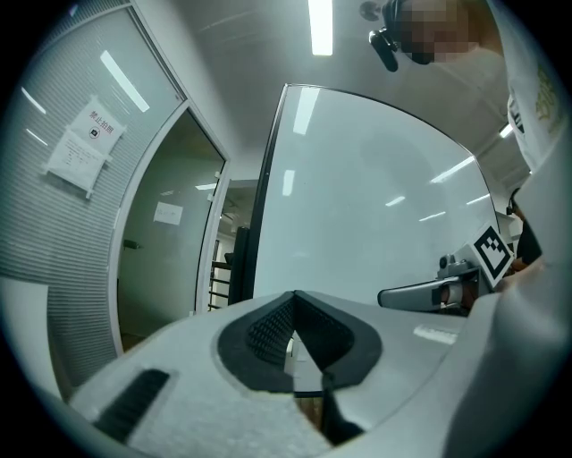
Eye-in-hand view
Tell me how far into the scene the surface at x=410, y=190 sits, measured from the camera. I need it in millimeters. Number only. 255
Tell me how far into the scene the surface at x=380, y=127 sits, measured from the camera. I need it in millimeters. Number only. 306
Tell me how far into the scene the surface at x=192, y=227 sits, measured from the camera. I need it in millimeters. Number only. 1294
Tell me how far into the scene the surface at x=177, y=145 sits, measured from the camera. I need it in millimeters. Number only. 941
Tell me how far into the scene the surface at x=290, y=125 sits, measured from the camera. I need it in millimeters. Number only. 295
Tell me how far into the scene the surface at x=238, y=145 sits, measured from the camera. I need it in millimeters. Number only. 1672
